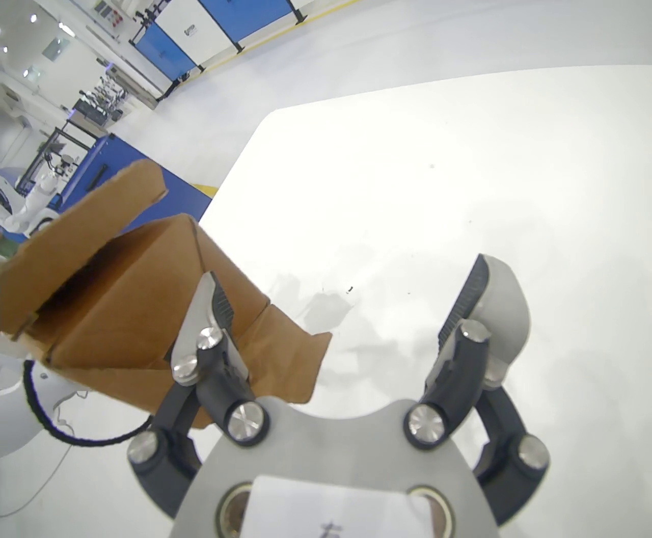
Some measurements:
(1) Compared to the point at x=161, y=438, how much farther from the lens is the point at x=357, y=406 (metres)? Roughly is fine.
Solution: 0.20 metres
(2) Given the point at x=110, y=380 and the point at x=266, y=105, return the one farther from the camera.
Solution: The point at x=266, y=105
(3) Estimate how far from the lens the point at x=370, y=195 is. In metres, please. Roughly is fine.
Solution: 0.37 metres
